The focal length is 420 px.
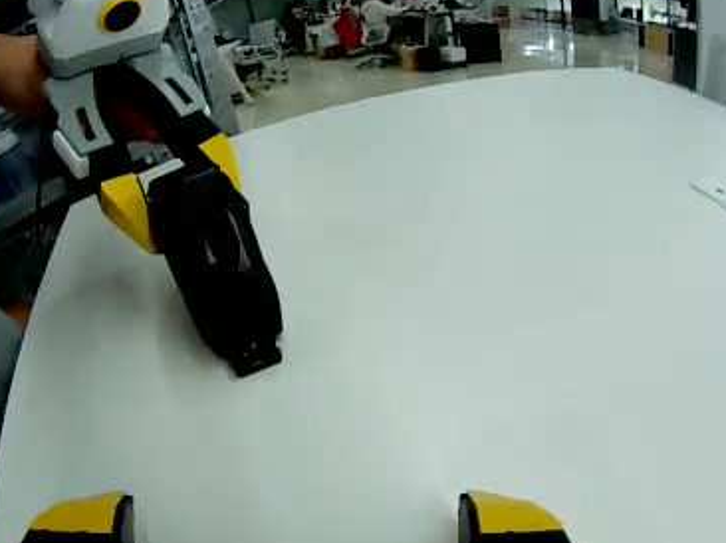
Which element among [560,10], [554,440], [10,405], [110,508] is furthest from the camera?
[560,10]

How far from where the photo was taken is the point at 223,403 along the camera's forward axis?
0.178 m

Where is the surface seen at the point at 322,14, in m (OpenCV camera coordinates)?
(-0.441, -3.675, 5.170)

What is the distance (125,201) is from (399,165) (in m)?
0.242

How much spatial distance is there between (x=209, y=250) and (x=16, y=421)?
0.533 feet

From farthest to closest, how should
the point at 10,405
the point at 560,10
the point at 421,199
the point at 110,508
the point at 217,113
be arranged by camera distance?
the point at 560,10
the point at 217,113
the point at 421,199
the point at 10,405
the point at 110,508

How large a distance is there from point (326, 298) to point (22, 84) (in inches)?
9.68

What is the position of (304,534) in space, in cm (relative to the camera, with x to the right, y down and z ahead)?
(-1.8, 9.3, 12.7)

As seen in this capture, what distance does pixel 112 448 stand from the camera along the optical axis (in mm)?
158

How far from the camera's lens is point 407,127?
1.496 ft

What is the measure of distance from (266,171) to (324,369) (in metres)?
0.269

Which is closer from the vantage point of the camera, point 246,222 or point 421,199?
point 246,222

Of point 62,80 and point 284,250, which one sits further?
point 284,250

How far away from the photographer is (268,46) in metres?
4.577

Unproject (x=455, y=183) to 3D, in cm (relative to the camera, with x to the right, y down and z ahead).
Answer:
(7.6, -7.1, 33.0)

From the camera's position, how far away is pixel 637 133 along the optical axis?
0.412 metres

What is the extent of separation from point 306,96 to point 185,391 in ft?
12.919

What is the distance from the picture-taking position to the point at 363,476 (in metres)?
0.144

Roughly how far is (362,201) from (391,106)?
0.935 ft

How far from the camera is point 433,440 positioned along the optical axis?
0.506 feet

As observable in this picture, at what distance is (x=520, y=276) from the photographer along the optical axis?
0.750 feet

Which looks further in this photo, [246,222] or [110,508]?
[246,222]

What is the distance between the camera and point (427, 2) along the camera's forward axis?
4178 mm
